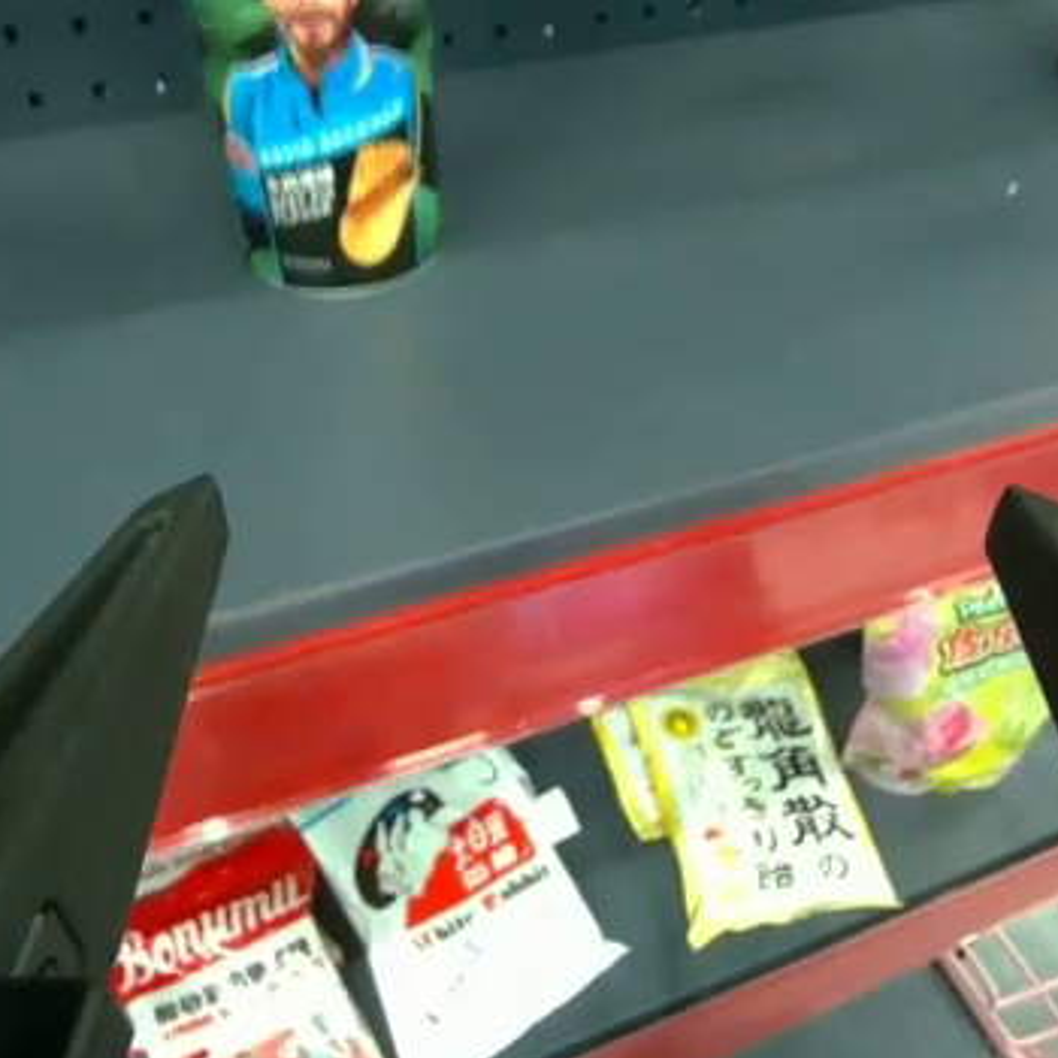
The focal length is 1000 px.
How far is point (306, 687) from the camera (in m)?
0.225
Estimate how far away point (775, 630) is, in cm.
26.2
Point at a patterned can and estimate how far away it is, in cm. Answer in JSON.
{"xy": [324, 137], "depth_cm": 28.1}
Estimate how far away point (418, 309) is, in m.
0.313
